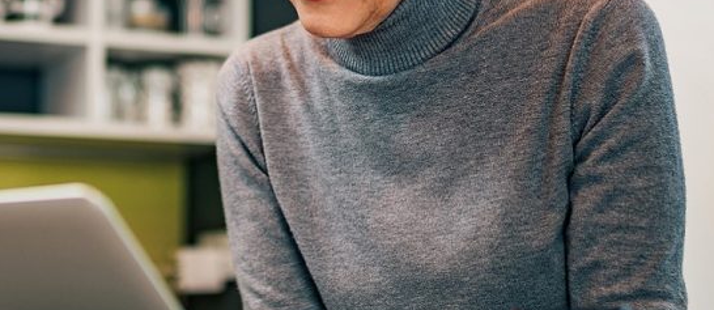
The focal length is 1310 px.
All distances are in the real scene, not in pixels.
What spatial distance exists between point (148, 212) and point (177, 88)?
0.39 m

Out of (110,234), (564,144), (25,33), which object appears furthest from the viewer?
(25,33)

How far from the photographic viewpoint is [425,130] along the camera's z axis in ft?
4.10

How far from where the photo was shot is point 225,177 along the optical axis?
1.36 meters

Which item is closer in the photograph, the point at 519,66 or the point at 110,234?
the point at 110,234

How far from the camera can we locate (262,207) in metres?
1.31

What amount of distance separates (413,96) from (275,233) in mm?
194

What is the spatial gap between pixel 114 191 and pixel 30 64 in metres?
0.41

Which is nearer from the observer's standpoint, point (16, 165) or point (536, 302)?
point (536, 302)

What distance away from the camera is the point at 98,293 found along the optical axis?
2.06 ft

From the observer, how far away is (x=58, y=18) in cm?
331

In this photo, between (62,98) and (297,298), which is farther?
(62,98)

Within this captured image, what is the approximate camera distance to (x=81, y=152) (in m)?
3.42

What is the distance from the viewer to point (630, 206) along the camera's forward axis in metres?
1.09

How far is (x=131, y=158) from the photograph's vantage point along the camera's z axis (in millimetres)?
3518

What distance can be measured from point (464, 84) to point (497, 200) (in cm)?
12

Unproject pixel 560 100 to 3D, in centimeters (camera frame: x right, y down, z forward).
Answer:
(18, -5, 119)

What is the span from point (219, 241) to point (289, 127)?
6.65ft

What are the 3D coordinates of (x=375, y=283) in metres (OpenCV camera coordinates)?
(0.02, 0.12, 1.23)

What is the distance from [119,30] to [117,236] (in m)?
2.68

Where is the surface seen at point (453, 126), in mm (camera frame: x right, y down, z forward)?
(89, -27, 1240)

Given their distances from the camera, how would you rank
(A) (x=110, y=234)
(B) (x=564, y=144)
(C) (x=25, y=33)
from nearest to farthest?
(A) (x=110, y=234), (B) (x=564, y=144), (C) (x=25, y=33)

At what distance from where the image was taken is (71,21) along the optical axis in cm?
331
